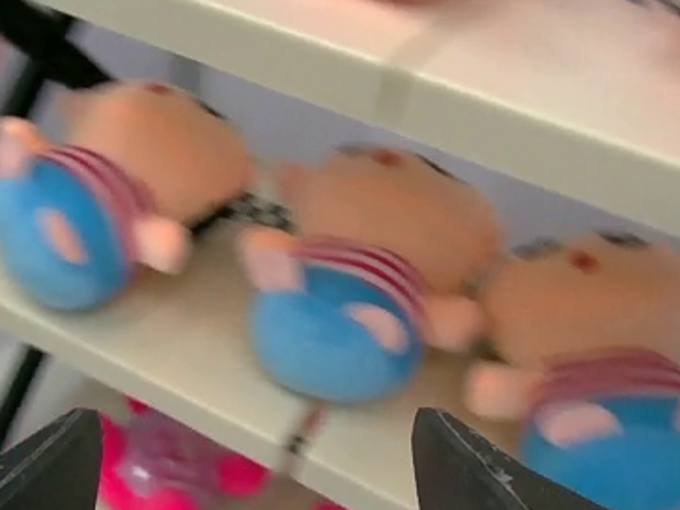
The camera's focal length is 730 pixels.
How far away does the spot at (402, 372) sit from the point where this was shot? 0.359 m.
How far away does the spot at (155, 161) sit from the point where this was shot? 0.408 m.
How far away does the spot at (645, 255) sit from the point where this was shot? 0.393 m.
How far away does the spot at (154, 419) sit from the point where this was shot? 0.522 m.
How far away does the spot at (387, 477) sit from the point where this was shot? 0.356 m.
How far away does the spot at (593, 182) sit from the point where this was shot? 0.228 m.
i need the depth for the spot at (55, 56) 0.439 m.
